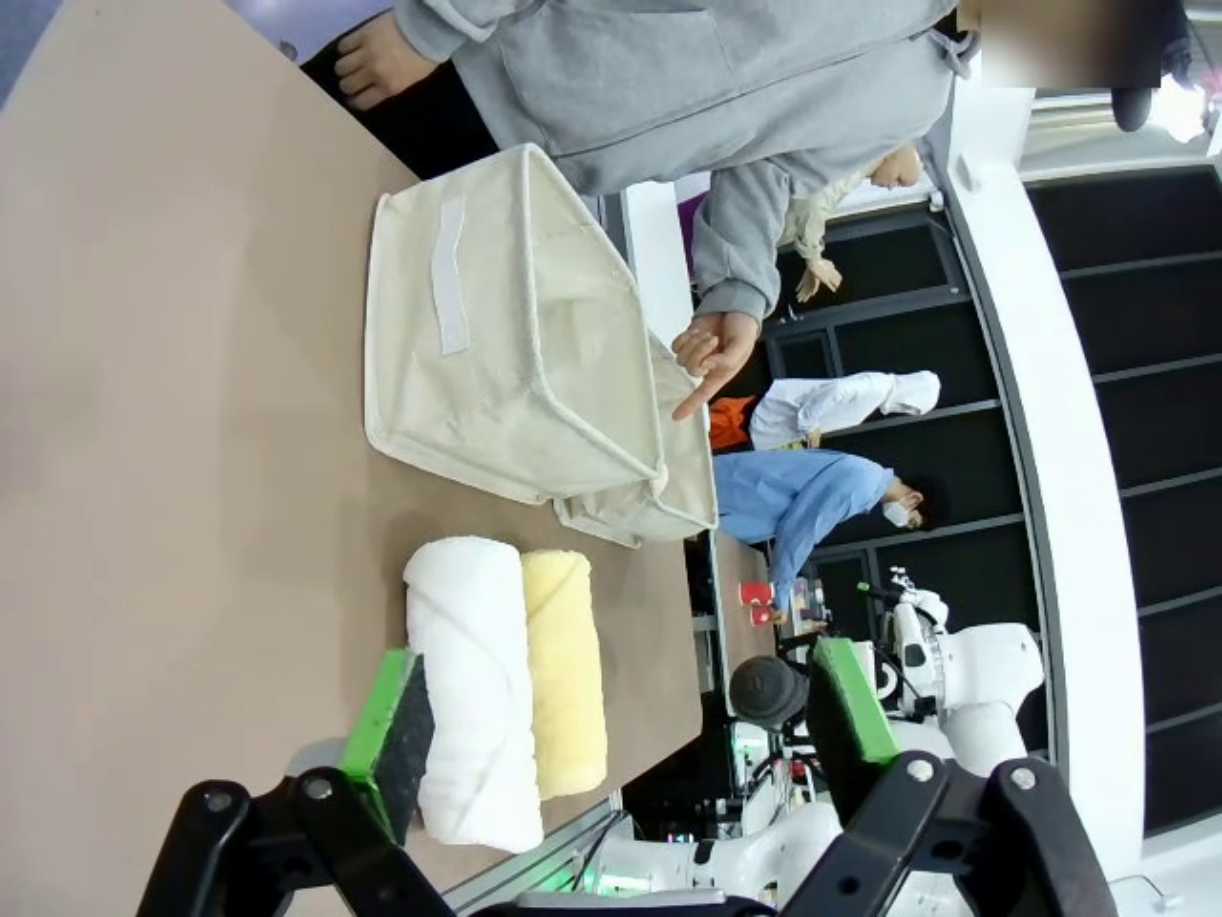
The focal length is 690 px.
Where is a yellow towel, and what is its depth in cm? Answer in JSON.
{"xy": [562, 639], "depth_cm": 57.0}
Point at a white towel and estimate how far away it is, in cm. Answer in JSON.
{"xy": [464, 581], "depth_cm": 44.1}
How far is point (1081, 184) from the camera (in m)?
3.512
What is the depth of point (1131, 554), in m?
3.040
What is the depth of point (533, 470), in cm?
55.6
